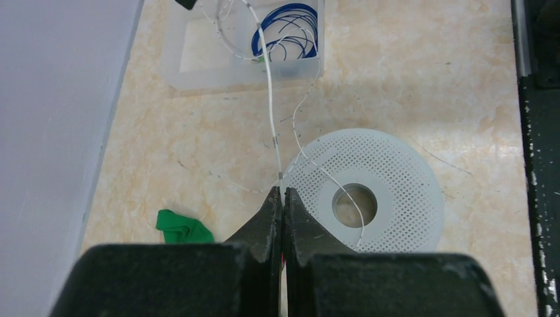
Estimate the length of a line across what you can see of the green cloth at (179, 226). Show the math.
Real span: about 7.6 cm
Endpoints: (156, 226), (204, 226)
Apparent span = 204 - 156 = 48 px
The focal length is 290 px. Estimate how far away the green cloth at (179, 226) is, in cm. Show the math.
Depth = focal length * real span / apparent span = 290 * 7.6 / 48 = 45.9 cm
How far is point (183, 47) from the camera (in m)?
0.578
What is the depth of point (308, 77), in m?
0.483
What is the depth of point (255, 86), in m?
0.509
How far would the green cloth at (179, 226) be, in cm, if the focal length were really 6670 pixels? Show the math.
Depth = focal length * real span / apparent span = 6670 * 7.6 / 48 = 1056.1 cm
